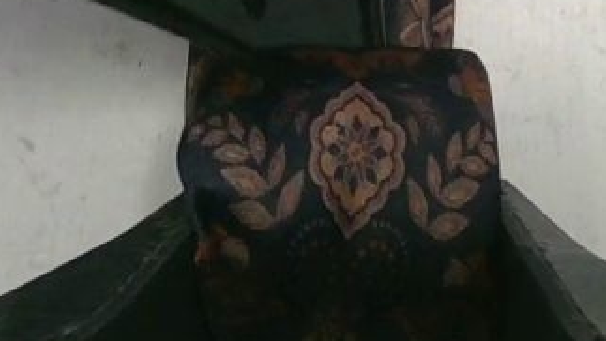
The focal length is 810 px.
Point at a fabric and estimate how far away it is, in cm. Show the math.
Position in the image: (340, 139)
Edges: (194, 221), (498, 221)
Size in the image = 498 - 194 = 304 px
Actual size ≈ 4.5 cm
Distance = focal length · actual size / size in the image = 810 · 4.5 / 304 = 12.0 cm
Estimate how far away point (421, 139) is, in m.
0.124
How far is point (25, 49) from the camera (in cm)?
18.1
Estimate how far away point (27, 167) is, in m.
0.169
